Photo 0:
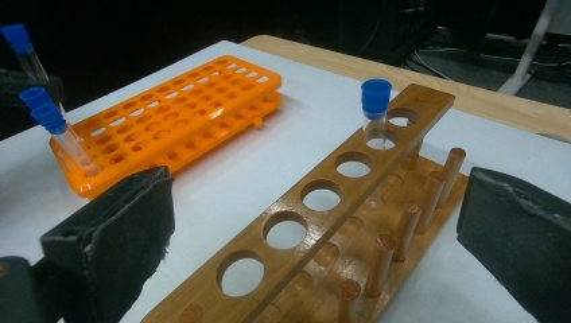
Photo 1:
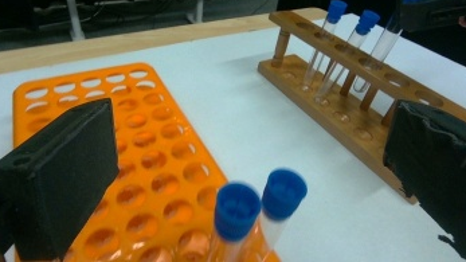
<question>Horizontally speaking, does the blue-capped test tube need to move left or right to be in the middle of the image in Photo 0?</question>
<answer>Right</answer>
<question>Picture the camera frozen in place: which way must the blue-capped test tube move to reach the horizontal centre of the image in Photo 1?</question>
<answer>Left</answer>
